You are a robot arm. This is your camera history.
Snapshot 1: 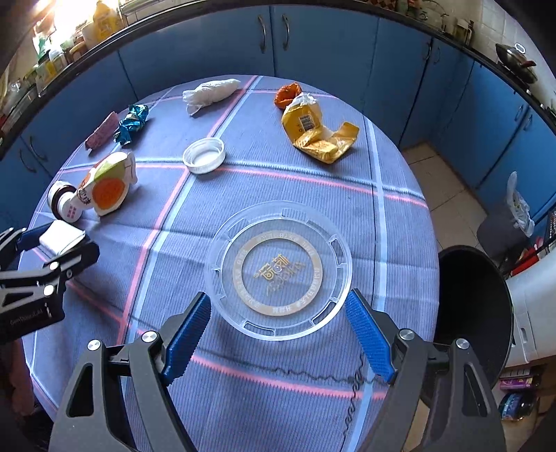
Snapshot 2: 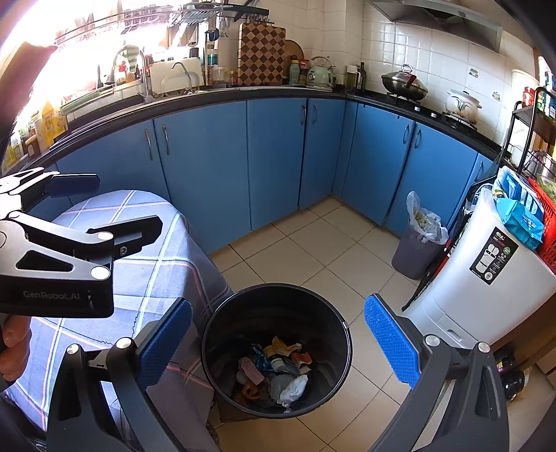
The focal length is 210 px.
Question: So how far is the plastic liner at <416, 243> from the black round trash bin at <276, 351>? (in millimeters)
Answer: roughly 834 mm

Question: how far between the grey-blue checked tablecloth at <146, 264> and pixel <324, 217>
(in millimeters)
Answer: It comes to 1213 mm.

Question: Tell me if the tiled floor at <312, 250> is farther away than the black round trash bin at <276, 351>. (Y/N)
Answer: Y.

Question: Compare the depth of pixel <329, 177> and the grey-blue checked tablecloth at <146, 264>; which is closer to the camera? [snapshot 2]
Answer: The nearer one is the grey-blue checked tablecloth at <146, 264>.

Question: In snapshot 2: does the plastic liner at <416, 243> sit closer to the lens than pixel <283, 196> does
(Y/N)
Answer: Y.

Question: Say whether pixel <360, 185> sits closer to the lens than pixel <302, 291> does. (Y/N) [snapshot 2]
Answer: N.

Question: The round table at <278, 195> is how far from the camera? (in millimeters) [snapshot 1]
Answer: About 160 mm.

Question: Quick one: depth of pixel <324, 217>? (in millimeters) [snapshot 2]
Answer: Estimated at 1368 mm.

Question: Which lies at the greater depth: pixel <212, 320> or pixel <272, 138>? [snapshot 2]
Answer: I think pixel <272, 138>.

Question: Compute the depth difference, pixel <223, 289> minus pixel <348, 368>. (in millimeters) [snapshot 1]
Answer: 26 mm farther.

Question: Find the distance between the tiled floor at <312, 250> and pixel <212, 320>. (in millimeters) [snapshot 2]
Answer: Roughly 896 mm in a straight line.

